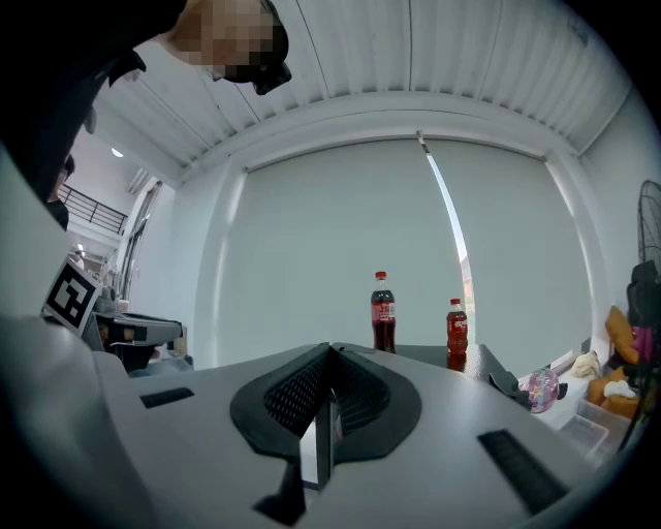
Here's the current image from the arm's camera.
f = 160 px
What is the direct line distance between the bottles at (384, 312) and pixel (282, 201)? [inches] 43.4 inches
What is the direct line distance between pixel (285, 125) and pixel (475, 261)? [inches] 69.0 inches
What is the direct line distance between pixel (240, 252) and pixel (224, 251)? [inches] 7.1 inches
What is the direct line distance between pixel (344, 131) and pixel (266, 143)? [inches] 27.5 inches
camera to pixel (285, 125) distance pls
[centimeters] It's about 104.6 centimeters away.
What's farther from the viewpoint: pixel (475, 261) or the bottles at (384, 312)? That's pixel (475, 261).
